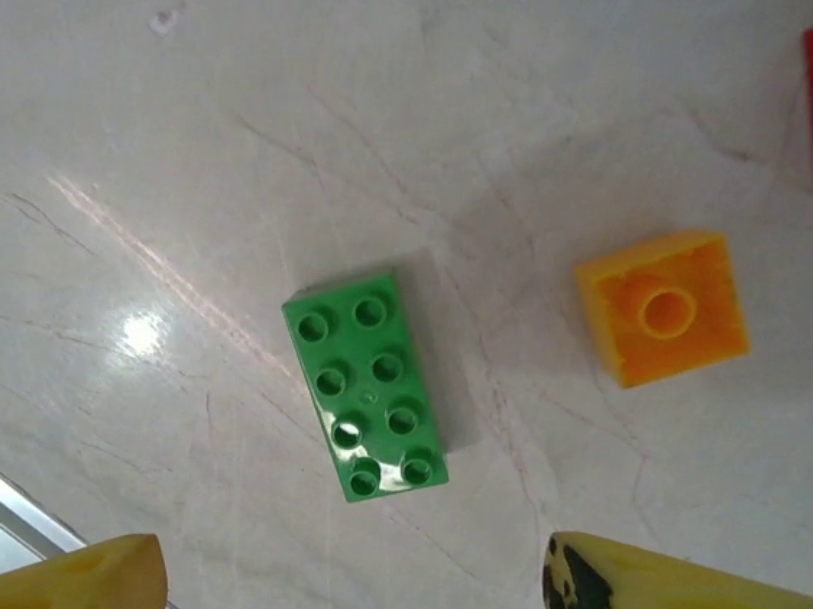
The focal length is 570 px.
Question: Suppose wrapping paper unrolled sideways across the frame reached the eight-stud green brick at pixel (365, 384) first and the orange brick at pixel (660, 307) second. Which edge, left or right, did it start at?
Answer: left

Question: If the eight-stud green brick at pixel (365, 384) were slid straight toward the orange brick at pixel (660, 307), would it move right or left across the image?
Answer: right

